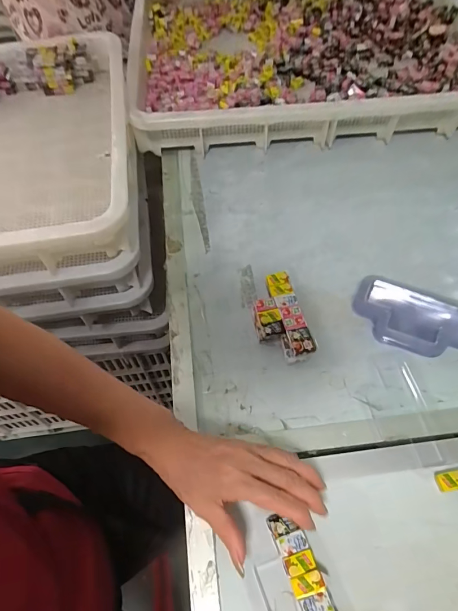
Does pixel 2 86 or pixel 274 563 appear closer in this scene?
pixel 274 563

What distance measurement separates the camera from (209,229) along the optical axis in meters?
0.56

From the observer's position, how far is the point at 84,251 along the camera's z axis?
1.669 ft

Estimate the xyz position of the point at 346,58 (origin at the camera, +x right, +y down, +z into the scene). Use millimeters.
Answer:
(219, -434, 784)

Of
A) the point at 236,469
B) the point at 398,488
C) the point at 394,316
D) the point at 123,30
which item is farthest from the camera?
the point at 123,30

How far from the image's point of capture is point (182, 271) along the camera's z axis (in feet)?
1.67

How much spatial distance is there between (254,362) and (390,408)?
0.15m

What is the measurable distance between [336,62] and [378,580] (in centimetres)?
83.4

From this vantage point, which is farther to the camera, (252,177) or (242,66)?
(242,66)

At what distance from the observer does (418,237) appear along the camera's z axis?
1.722ft

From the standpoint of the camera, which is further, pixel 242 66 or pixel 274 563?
pixel 242 66

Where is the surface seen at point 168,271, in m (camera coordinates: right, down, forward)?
(-0.082, -0.037, 0.516)

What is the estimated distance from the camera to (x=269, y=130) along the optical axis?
2.136 ft

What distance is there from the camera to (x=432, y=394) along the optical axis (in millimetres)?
378

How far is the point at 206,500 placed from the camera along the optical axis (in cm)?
27.0

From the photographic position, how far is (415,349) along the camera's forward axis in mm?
401

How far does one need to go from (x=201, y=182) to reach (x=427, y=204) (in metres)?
0.34

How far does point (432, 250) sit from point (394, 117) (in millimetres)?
243

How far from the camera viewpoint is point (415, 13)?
840 mm

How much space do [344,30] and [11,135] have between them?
64.9 cm

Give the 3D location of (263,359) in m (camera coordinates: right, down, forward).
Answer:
(0.040, 0.067, 0.409)

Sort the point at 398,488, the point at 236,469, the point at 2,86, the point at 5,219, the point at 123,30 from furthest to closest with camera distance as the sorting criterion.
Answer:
1. the point at 123,30
2. the point at 2,86
3. the point at 5,219
4. the point at 398,488
5. the point at 236,469

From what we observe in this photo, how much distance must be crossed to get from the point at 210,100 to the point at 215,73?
0.09 meters
